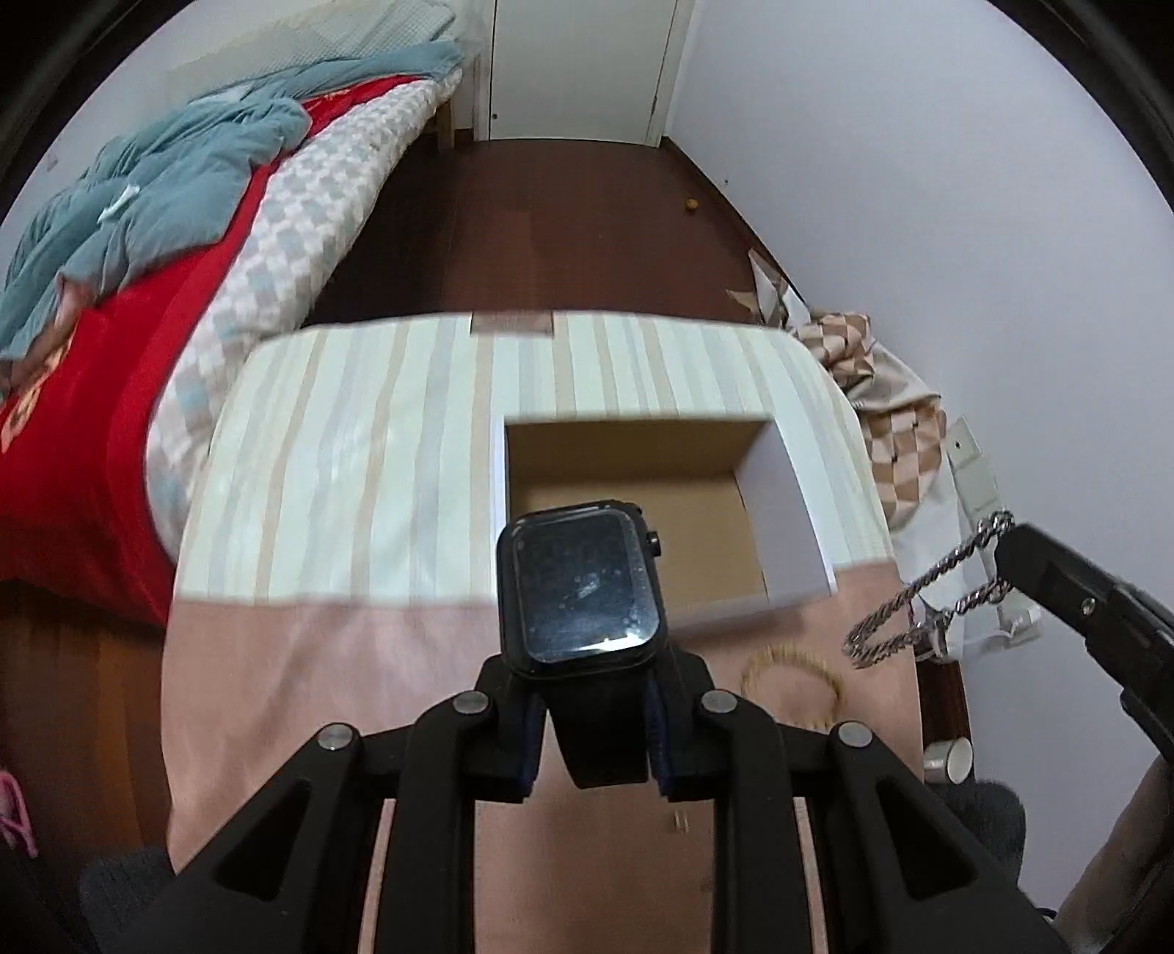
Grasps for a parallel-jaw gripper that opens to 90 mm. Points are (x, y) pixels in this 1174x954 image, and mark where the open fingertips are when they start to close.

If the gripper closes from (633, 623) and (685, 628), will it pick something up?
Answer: No

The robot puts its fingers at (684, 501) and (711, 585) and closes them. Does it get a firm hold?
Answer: No

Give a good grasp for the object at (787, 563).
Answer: [[658, 600], [662, 652]]

